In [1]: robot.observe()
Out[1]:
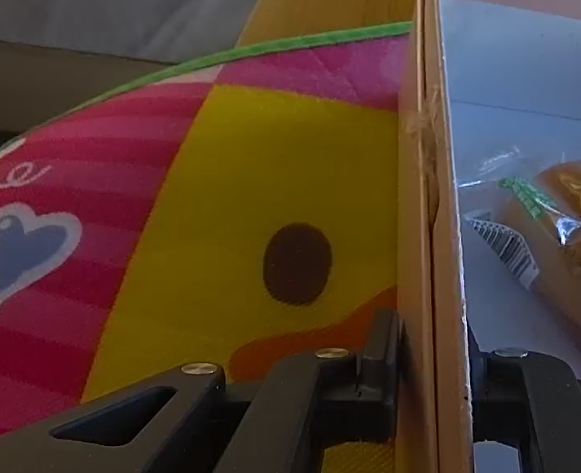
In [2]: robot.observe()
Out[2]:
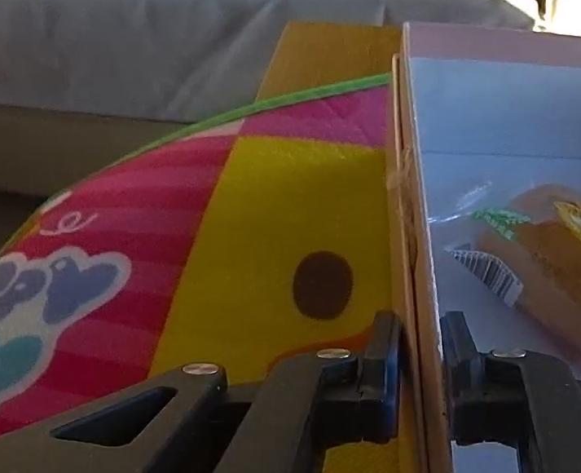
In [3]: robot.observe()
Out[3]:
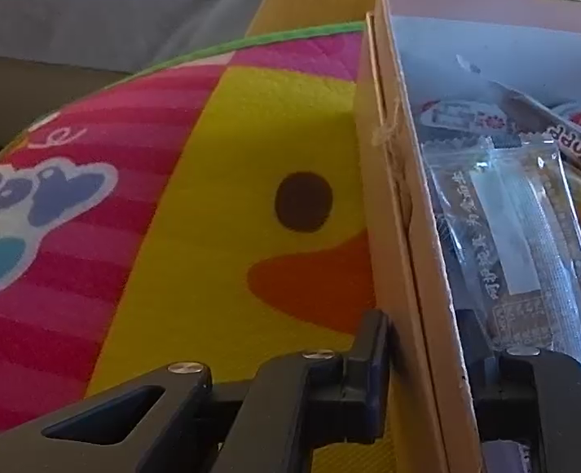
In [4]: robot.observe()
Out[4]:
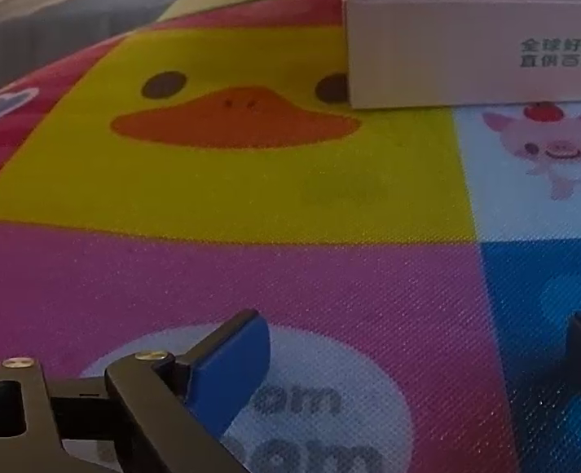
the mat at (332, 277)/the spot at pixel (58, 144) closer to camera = mat at (332, 277)
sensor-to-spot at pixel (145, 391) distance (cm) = 9
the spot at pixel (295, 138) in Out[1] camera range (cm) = 23
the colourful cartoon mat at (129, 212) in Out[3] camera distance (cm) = 22
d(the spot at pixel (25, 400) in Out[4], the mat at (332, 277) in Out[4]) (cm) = 11
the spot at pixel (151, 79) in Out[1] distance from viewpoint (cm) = 27
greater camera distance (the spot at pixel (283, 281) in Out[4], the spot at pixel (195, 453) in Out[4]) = spot at pixel (283, 281) in Out[4]
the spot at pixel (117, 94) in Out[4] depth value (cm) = 30
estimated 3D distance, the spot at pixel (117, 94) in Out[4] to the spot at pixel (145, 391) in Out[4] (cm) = 24
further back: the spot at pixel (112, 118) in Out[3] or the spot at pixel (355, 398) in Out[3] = spot at pixel (112, 118) in Out[3]
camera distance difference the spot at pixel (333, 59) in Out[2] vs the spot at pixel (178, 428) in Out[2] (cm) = 27
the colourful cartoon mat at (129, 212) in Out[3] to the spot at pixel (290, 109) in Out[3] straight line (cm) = 9
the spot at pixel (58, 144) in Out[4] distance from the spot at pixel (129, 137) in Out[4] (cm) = 4
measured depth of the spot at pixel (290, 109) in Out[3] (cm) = 27
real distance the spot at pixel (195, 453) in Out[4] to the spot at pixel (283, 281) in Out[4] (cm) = 11
